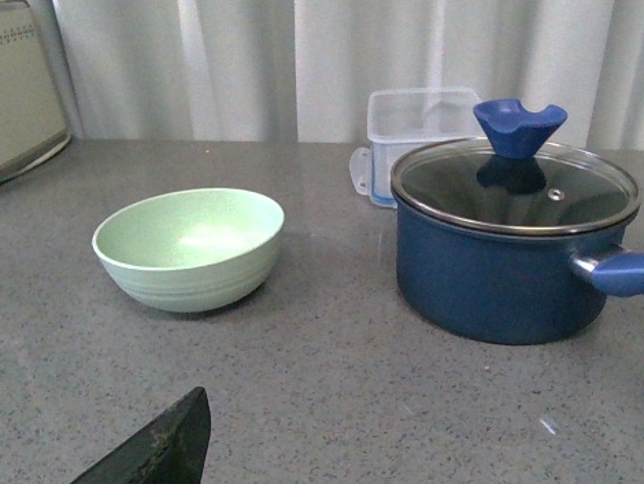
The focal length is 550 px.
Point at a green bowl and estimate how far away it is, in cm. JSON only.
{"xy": [191, 250], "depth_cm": 45.4}
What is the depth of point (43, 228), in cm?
53.1
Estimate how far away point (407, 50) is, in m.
0.71
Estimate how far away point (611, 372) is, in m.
0.35
